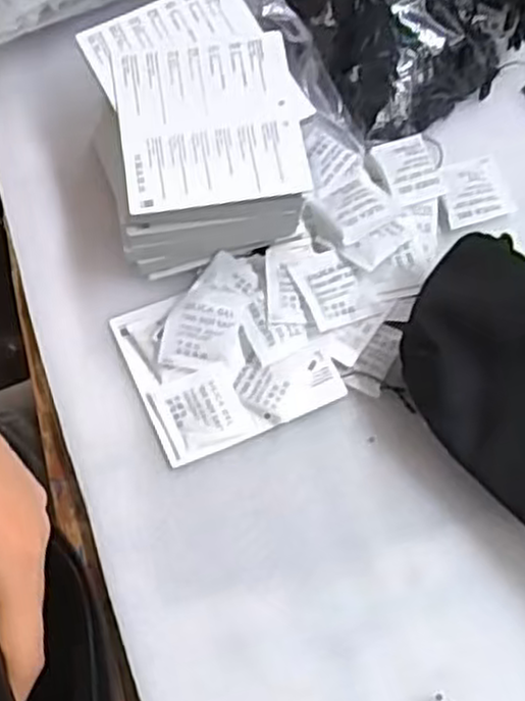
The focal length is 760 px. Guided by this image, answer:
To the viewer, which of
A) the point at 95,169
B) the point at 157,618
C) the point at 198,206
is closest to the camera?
the point at 157,618

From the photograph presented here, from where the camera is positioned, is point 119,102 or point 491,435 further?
point 119,102

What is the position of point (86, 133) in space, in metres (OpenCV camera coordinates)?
(-0.105, -0.125, 0.461)

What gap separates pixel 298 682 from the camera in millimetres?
351

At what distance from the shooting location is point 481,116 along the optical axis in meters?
0.492

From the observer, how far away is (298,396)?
405 millimetres

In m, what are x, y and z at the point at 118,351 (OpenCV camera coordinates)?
(-0.079, 0.002, 0.411)

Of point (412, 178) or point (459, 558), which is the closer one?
point (459, 558)

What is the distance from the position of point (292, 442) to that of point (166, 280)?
115 mm

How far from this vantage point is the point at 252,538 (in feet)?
1.235

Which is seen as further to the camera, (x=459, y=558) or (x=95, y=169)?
(x=95, y=169)

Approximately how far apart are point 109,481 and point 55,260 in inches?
5.35

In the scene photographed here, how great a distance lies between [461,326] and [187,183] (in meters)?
0.152

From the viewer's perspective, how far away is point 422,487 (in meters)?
0.398

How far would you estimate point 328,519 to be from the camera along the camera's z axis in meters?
0.386

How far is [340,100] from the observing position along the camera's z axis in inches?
18.60

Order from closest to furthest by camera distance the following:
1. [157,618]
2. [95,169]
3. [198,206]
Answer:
[157,618], [198,206], [95,169]

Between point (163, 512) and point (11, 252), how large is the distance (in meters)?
0.179

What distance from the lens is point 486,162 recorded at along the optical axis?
477 millimetres

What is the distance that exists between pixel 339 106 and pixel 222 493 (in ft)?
0.780

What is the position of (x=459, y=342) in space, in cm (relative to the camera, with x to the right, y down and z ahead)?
(9.5, -0.2, 38.8)

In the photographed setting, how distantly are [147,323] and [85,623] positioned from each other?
180 mm

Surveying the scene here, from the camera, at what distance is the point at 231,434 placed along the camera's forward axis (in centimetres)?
39.4
